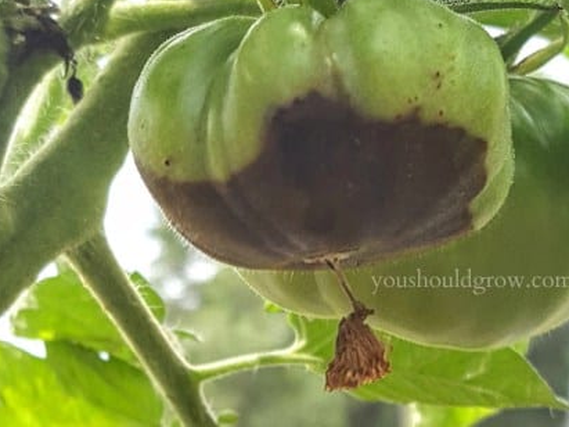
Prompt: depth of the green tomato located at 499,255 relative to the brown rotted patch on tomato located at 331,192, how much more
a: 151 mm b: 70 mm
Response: b

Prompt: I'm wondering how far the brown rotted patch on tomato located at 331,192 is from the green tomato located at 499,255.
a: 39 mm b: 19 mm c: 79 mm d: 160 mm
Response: c

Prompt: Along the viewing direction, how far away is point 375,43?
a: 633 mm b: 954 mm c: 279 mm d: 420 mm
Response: c

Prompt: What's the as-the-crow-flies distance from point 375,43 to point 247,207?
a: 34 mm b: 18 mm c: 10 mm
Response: a

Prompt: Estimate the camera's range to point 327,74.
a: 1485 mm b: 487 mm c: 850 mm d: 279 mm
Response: d

